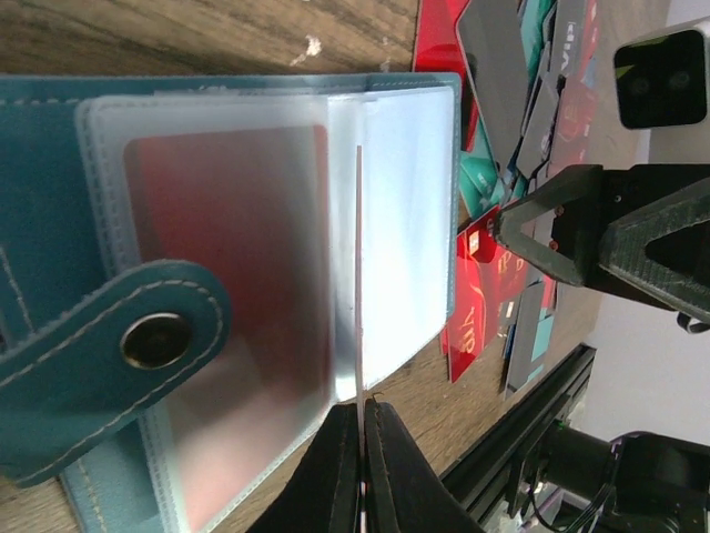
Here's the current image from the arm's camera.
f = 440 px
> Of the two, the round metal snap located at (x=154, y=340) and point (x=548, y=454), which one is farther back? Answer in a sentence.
Between the round metal snap located at (x=154, y=340) and point (x=548, y=454), the more distant from the lens is point (x=548, y=454).
